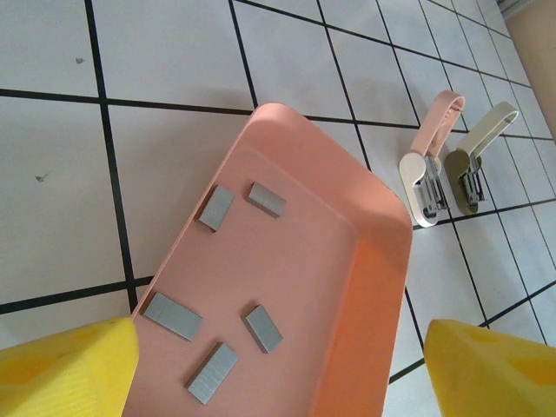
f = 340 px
Give me the longest visible dimension of the staples. I need it in cm. -> 2.4
For my depth test, please say which of the olive-and-cream stapler @ 469,169 and the staples is the farther object. -> olive-and-cream stapler
What's the depth of the pink-and-white stapler @ 426,178 in this frame, in cm? -> 29.9
distance from camera to the pink tray, in cm? -> 23.0
To pick up the staples, how wide is it across, in cm? -> 1.3
